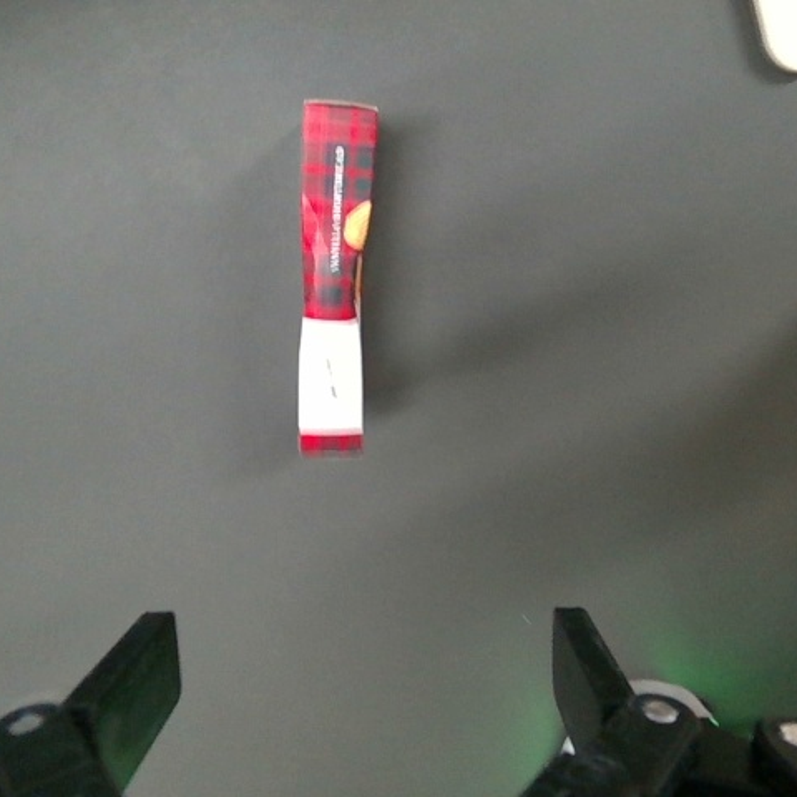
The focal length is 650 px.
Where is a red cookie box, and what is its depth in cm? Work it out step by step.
Location: (332, 274)
Endpoints: (329, 453), (341, 101)
Size in pixels = √((341 - 329)² + (453 - 101)²) = 352 px
Real size ≈ 20.5 cm
Distance from the camera = focal length · real size / size in pixels = 650 · 20.5 / 352 = 37.9 cm
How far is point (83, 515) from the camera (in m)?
0.52
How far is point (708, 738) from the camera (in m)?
0.10
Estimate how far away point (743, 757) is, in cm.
9.8
